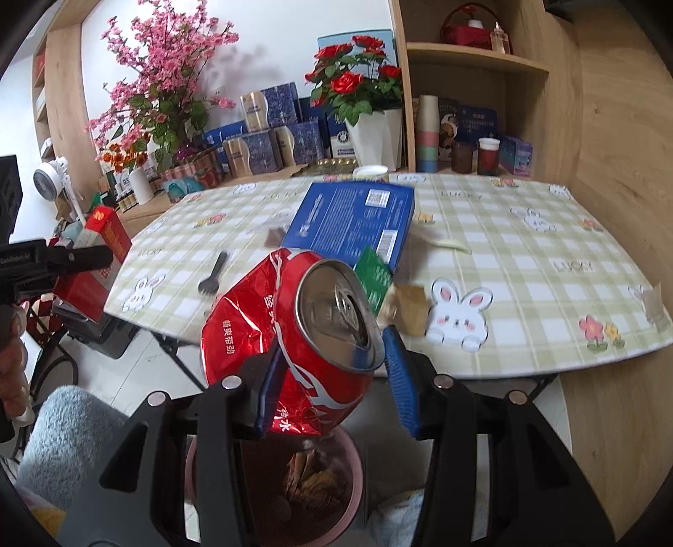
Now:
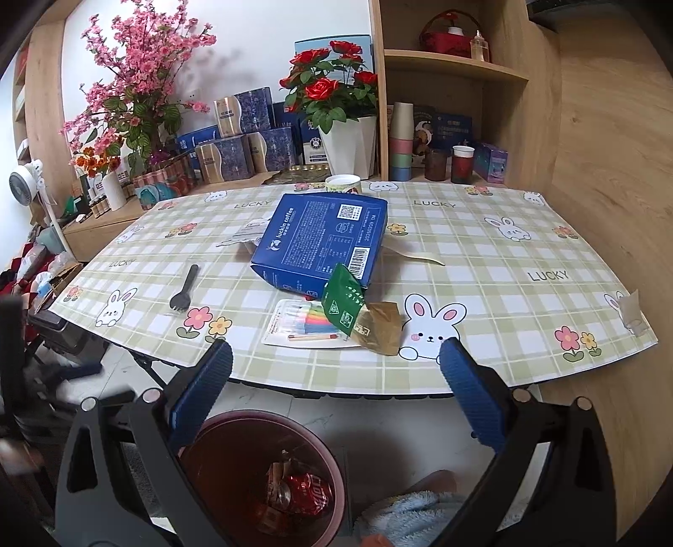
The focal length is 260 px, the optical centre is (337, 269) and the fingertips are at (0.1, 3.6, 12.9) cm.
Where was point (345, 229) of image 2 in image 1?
[373, 215]
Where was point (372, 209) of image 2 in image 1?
[399, 196]
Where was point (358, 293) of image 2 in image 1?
[385, 276]
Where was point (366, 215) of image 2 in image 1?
[393, 201]
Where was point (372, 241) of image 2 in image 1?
[400, 226]
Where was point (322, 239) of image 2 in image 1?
[351, 224]
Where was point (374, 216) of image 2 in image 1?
[402, 201]
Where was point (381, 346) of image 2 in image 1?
[407, 328]
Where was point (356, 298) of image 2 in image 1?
[384, 280]
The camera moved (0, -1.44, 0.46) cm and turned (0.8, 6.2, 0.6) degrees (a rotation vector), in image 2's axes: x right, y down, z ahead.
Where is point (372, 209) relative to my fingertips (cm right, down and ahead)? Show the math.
Same point in image 1: (399, 196)
Lens distortion: small
Corrected for the turn = (399, 196) rotated by (-0.8, -6.2, -0.6) degrees = (369, 201)
Parallax in y = 201 - 209 = -8 px, too small to triangulate
Estimated depth ≈ 30.5 cm
Right of the camera ≈ 4.2 cm
Down from the camera ≈ -7.2 cm
Offset = (right, down, depth) - fingertips = (4.2, -7.2, 30.5) - (0.1, 3.6, 12.9) = (4.1, -10.8, 17.6) cm
If I closed now, would that point be between the fingertips? no
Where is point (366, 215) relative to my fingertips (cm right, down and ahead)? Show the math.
Same point in image 1: (393, 201)
Lens distortion: small
Corrected for the turn = (393, 201) rotated by (-0.8, -6.2, -0.6) degrees = (363, 206)
Parallax in y = 206 - 215 = -9 px, too small to triangulate
Estimated depth ≈ 30.5 cm
Right of the camera ≈ 3.5 cm
Down from the camera ≈ -6.5 cm
Offset = (right, down, depth) - fingertips = (3.5, -6.5, 30.5) - (0.1, 3.6, 12.9) = (3.4, -10.1, 17.6) cm
If I closed now, would that point be between the fingertips? no
